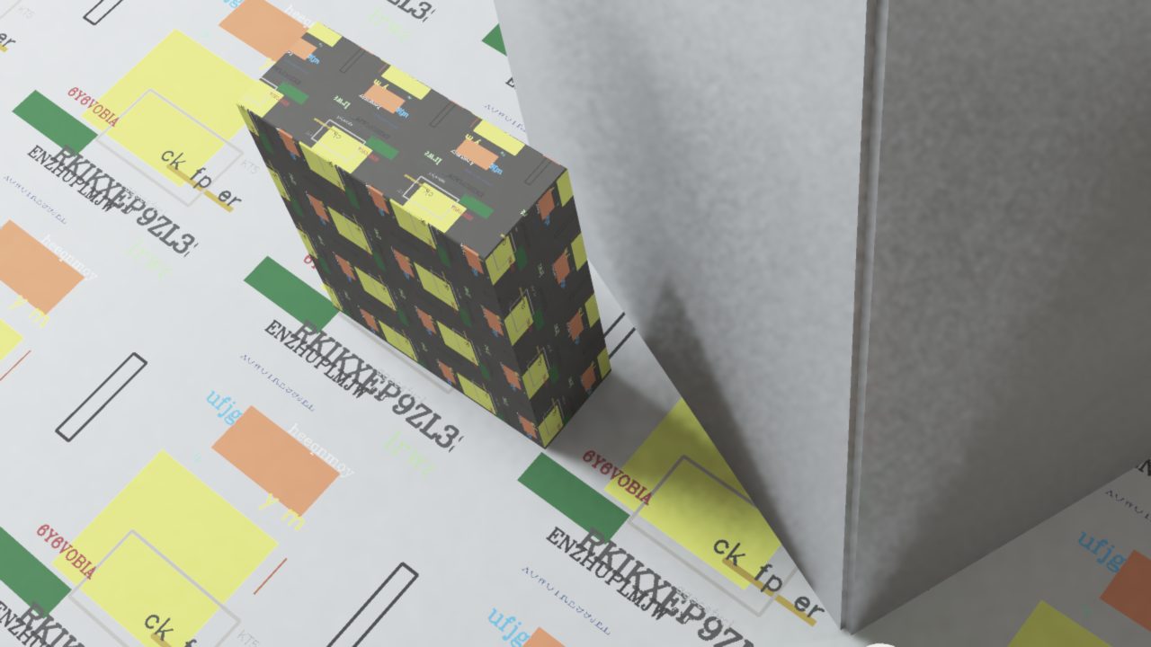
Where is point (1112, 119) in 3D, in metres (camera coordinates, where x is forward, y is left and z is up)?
(0.613, -0.192, 0.073)

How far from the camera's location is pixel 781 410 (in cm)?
81.9

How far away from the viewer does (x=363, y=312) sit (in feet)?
3.462

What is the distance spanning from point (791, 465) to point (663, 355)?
180 mm

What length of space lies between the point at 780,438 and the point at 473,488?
23.7 cm

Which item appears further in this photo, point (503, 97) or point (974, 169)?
point (503, 97)

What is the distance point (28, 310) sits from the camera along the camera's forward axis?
44.10 inches

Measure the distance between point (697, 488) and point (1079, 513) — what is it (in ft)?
0.708

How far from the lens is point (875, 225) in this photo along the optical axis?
0.583 meters

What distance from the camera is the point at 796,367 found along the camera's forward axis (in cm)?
75.6

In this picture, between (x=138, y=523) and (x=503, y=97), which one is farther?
(x=503, y=97)

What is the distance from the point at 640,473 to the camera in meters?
1.011

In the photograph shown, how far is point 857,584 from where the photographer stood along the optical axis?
88.2 cm

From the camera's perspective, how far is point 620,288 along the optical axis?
1.040 metres

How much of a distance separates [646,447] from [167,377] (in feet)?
1.012

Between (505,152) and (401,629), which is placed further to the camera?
(401,629)

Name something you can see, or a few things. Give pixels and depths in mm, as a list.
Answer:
- box [434,229]: 850 mm

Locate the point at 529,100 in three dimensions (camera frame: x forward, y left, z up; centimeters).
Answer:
(100.5, 2.7, 13.1)
